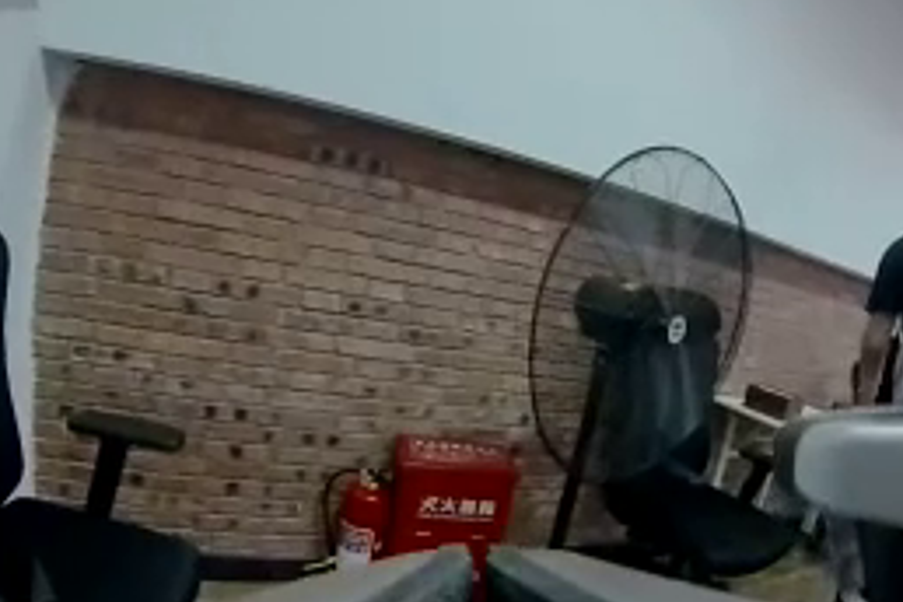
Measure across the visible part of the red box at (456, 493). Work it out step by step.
Physical size ≈ 37.3 cm
Endpoints: (386, 493), (516, 493)
Size in the image = 516 − 386 = 130 px
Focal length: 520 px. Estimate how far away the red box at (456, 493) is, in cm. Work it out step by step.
Distance = focal length × physical size ÷ size in the image = 520 × 37.3 ÷ 130 = 149.2 cm
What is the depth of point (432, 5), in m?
1.287
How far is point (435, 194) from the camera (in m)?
1.501
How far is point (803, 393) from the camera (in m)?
2.234
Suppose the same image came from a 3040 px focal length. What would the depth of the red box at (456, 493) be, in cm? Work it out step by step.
Distance = focal length × physical size ÷ size in the image = 3040 × 37.3 ÷ 130 = 872.2 cm
